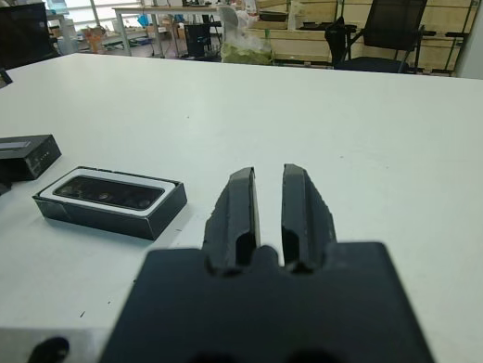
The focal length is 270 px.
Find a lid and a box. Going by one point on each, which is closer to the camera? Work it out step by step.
Lid: pixel (21, 155), depth ≈ 26.2 cm
Box: pixel (115, 212), depth ≈ 19.7 cm
Depths: 19.7 < 26.2
Closer: box
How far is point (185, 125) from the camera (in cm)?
38.1
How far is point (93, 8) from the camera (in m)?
3.767
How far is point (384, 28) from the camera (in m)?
2.008
